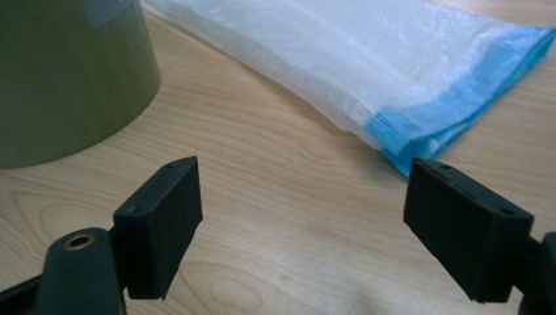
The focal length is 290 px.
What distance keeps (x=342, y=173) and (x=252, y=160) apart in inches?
2.31

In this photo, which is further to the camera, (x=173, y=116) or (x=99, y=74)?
(x=173, y=116)

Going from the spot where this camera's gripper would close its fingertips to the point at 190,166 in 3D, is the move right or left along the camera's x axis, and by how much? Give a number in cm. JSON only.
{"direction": "left", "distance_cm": 3.7}

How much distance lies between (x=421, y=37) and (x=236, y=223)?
259 millimetres

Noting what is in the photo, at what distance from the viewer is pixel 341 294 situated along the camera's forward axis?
131 millimetres

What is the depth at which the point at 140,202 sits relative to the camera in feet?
0.229

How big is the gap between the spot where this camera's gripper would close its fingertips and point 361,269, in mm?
63

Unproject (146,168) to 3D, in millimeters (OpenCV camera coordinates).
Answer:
(-87, 8, 188)

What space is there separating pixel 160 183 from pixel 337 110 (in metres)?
0.140

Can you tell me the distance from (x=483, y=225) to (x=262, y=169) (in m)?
0.129

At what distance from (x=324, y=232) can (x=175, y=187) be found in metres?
0.096

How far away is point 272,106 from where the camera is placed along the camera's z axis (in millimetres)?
224

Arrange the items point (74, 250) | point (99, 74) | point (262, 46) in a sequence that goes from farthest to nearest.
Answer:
point (262, 46) > point (99, 74) > point (74, 250)

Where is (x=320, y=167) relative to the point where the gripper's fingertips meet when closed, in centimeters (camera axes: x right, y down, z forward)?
(1.9, 0.0, 7.0)

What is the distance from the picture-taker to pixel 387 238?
0.489ft

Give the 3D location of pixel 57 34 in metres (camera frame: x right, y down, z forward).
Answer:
(-0.121, -0.067, 0.156)

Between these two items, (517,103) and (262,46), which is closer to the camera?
(517,103)

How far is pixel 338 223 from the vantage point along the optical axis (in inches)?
6.11

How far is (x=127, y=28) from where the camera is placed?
19.4 centimetres

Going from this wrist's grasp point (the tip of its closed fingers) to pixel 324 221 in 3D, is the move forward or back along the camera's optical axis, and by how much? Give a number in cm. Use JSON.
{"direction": "forward", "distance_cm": 4.4}

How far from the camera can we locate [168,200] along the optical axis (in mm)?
74

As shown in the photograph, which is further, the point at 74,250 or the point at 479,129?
the point at 479,129

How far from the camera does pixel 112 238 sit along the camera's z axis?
0.066 metres

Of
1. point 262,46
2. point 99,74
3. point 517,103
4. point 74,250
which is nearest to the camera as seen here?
point 74,250

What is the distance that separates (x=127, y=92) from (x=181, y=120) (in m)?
0.042

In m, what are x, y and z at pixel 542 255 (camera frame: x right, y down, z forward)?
(0.057, 0.021, 0.061)

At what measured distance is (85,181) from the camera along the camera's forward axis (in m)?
0.183
